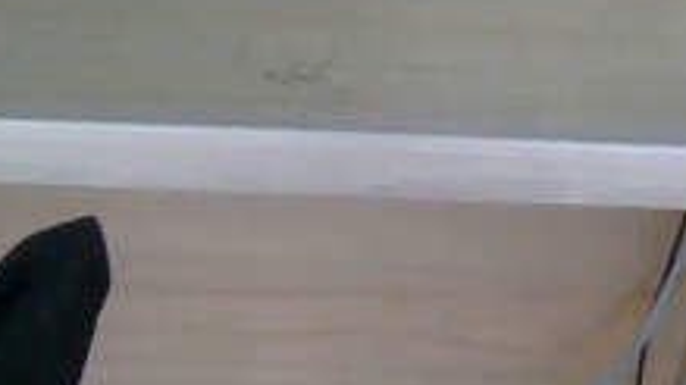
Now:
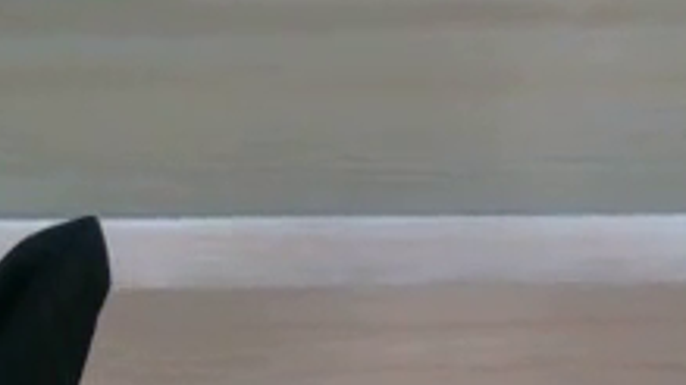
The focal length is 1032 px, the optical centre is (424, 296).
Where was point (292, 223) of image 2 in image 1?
out of view
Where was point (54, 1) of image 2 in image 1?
out of view
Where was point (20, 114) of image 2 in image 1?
out of view
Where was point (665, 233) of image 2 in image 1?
out of view
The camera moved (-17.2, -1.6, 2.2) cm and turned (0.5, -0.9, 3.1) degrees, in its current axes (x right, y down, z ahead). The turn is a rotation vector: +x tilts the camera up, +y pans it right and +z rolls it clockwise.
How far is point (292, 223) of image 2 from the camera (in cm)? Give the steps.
In image 1: out of view, so can't triangulate
Depth: about 19.9 cm
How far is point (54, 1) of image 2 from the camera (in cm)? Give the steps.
In image 1: out of view, so can't triangulate
Depth: about 31.2 cm
